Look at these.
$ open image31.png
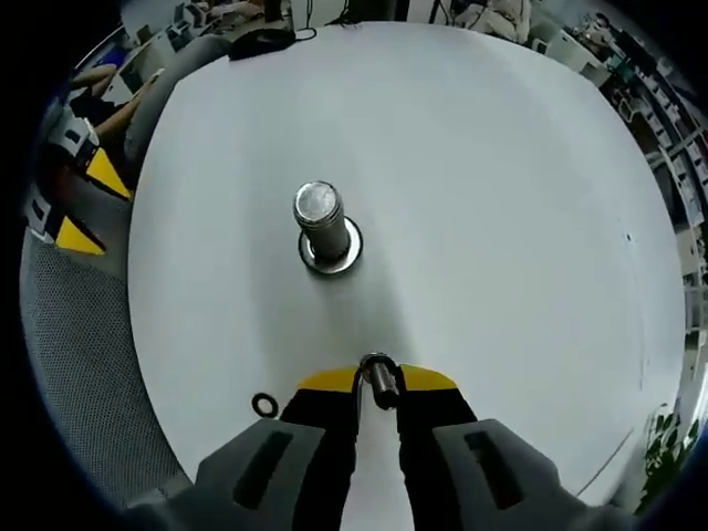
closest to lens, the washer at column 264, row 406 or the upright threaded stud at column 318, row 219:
The upright threaded stud
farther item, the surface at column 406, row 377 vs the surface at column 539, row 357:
The surface at column 539, row 357
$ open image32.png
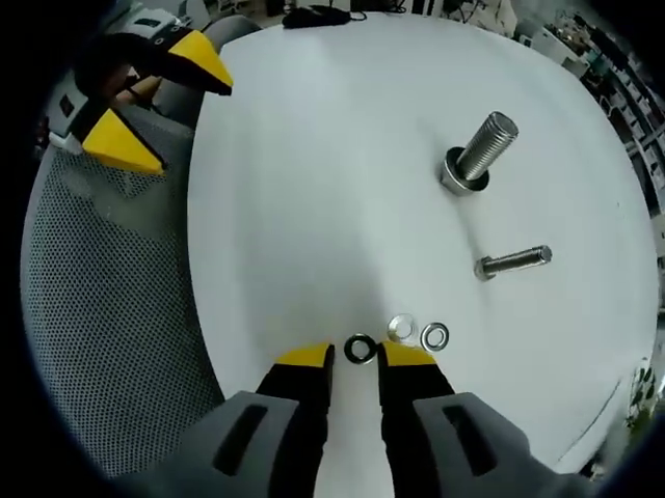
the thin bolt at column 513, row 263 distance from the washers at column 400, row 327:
3.1 inches
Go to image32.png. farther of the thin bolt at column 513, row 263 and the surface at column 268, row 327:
The surface at column 268, row 327
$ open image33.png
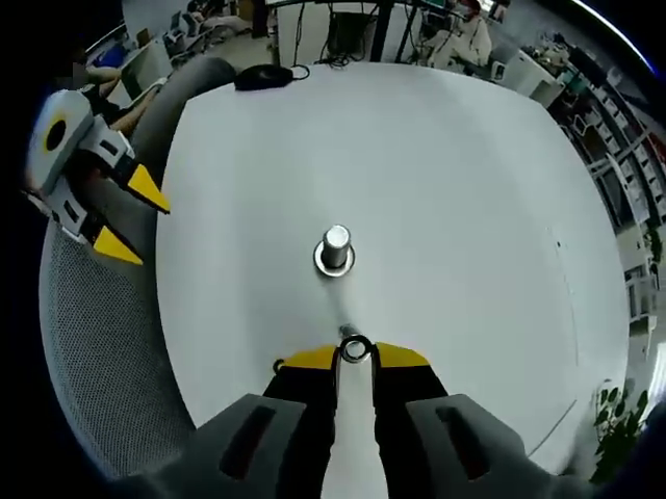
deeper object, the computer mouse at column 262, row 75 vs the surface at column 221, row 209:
The computer mouse at column 262, row 75
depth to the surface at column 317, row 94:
11.5 inches
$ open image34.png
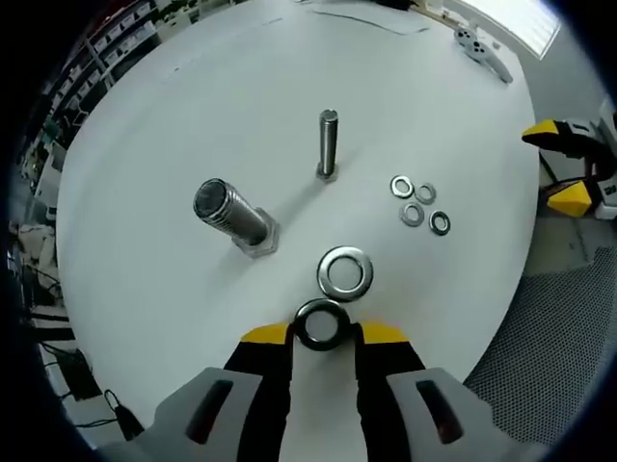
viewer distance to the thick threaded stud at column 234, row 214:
3.4 inches
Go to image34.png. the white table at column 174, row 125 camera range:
6.7 inches
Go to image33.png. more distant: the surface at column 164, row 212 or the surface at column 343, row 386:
The surface at column 343, row 386
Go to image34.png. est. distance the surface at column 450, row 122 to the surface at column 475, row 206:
3.9 inches
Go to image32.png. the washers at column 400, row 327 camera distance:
4.9 inches
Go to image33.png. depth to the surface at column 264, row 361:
6.9 inches
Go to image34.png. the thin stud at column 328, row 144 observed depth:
4.3 inches
